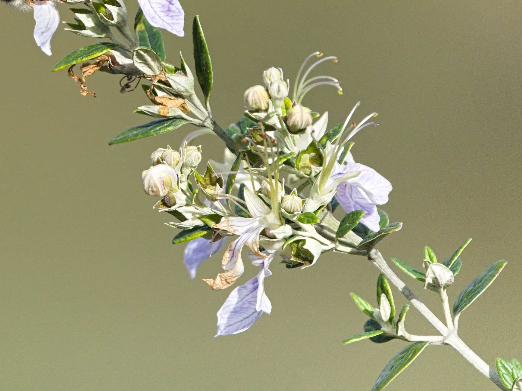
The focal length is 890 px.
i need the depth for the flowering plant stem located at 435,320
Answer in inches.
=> 6.3
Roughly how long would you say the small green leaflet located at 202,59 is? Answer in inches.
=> 0.7
